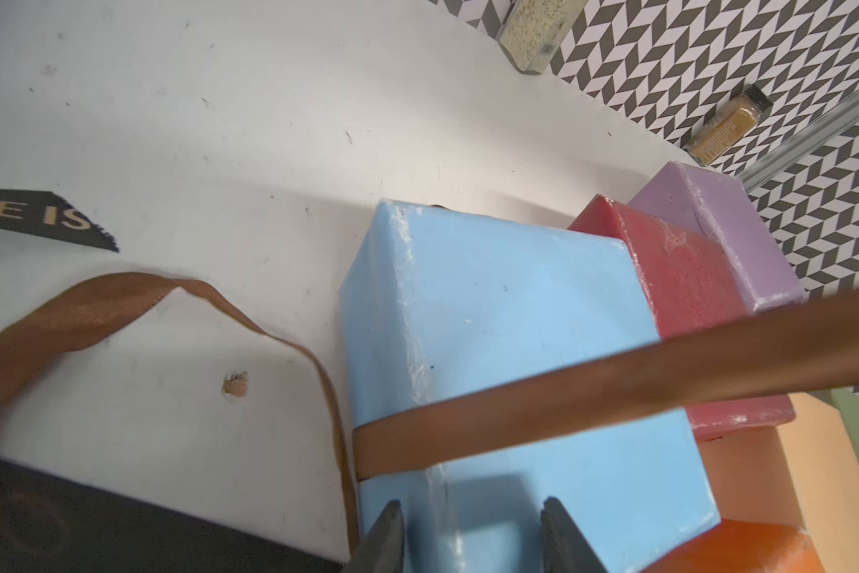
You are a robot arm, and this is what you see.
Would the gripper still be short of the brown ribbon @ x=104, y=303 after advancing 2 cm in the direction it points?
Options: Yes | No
Yes
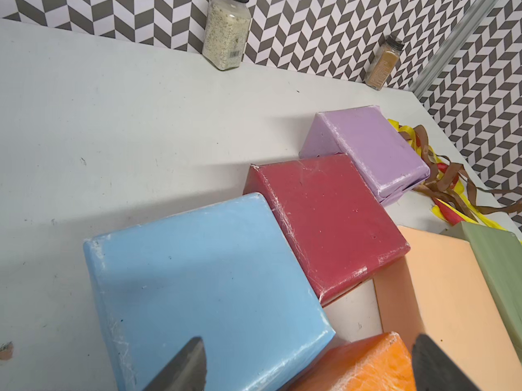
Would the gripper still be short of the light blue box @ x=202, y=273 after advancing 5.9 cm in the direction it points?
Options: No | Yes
Yes
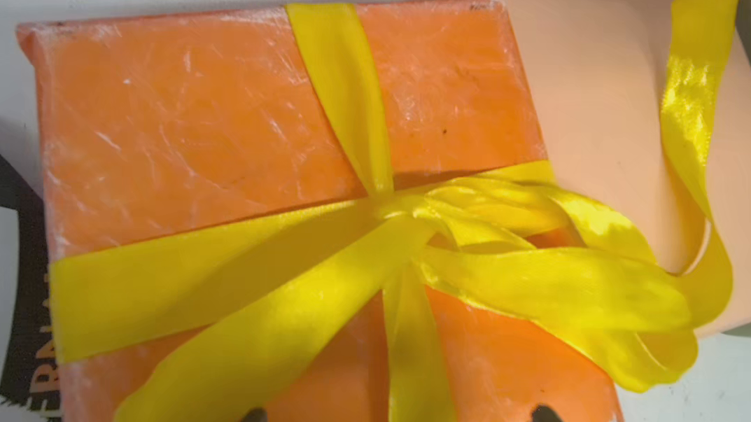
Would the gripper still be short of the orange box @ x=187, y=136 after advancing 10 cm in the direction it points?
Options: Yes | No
No
